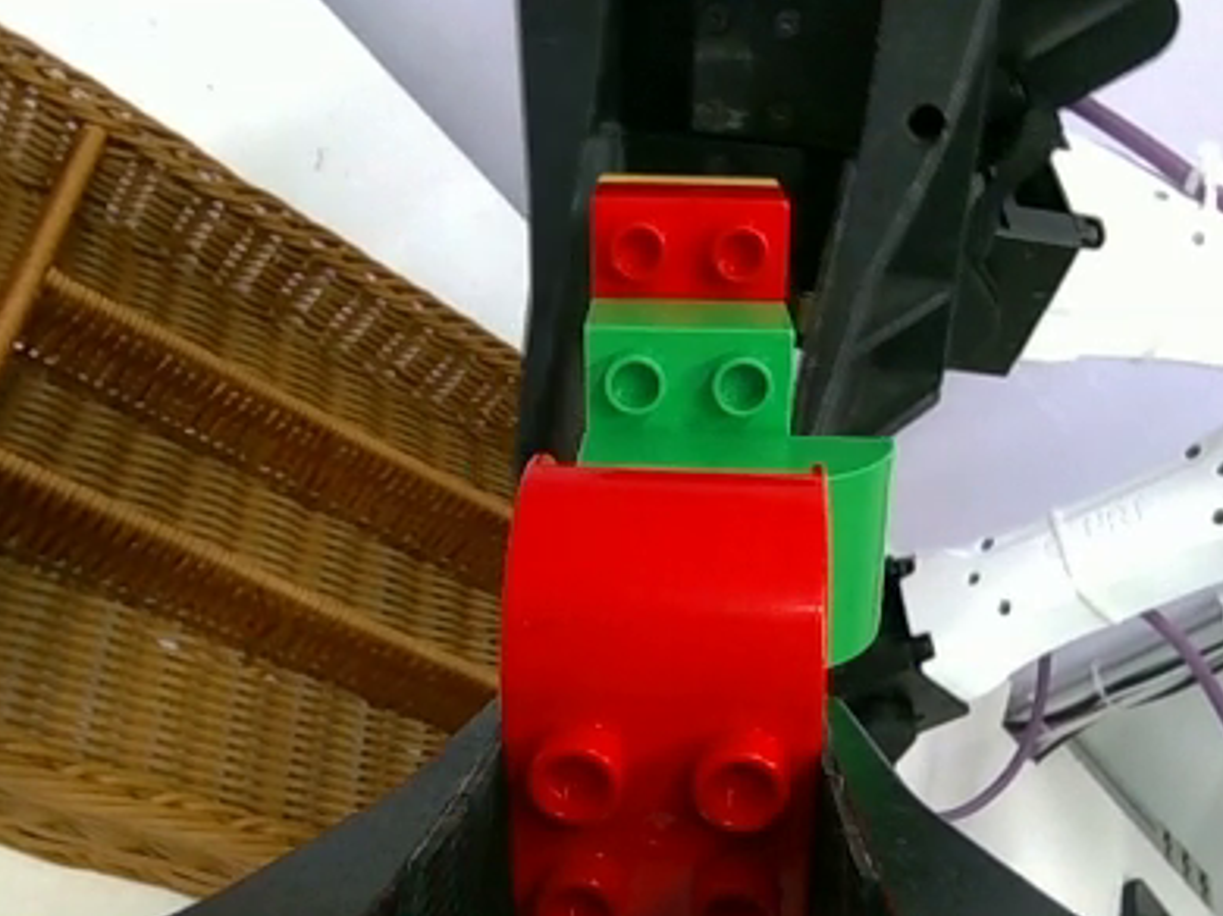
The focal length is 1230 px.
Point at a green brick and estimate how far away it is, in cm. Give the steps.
Location: (704, 371)
Endpoints: (587, 370), (791, 370)
Span in the image = 791 - 587 = 204 px
Physical span ≈ 2.4 cm
Distance from the camera = focal length · physical span / span in the image = 1230 · 2.4 / 204 = 14.5 cm
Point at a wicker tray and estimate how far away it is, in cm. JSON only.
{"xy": [105, 559], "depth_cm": 43.2}
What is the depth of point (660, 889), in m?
0.12
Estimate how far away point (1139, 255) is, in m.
0.39
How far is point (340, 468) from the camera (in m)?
0.52
